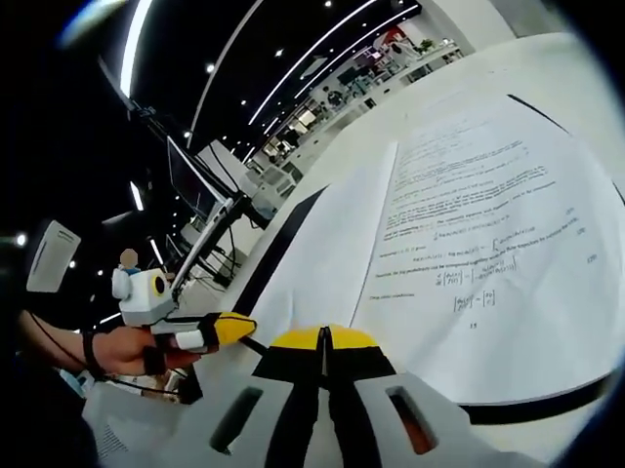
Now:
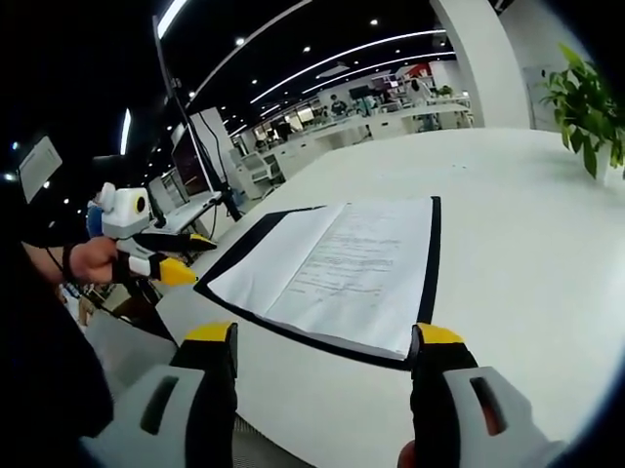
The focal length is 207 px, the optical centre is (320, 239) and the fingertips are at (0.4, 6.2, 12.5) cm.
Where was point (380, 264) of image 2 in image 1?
[528, 180]
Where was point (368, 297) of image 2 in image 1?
[572, 244]
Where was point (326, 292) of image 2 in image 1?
[464, 274]
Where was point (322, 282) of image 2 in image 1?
[441, 257]
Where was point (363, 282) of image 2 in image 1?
[529, 221]
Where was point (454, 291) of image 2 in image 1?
out of view
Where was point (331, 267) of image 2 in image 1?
[441, 222]
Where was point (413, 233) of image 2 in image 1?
[528, 127]
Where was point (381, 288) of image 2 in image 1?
[575, 214]
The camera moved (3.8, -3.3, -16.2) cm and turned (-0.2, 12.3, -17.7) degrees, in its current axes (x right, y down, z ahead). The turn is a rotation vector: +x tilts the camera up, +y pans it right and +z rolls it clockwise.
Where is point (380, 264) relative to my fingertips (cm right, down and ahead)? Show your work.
Match in image 1: (528, 180)
Lens distortion: too large to triangulate
Depth by eye ≈ 25.9 cm
Right of the camera ≈ 7.8 cm
Down from the camera ≈ 3.3 cm
Offset = (right, down, depth) - fingertips = (7.8, 3.3, 25.9) - (0.4, 6.2, 12.5) = (7.4, -2.9, 13.4) cm
Between the fingers? no
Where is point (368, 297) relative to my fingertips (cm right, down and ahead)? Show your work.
Match in image 1: (572, 244)
Lens distortion: too large to triangulate
Depth by eye ≈ 22.0 cm
Right of the camera ≈ 5.4 cm
Down from the camera ≈ 6.6 cm
Offset = (right, down, depth) - fingertips = (5.4, 6.6, 22.0) - (0.4, 6.2, 12.5) = (5.0, 0.4, 9.5) cm
Between the fingers? no
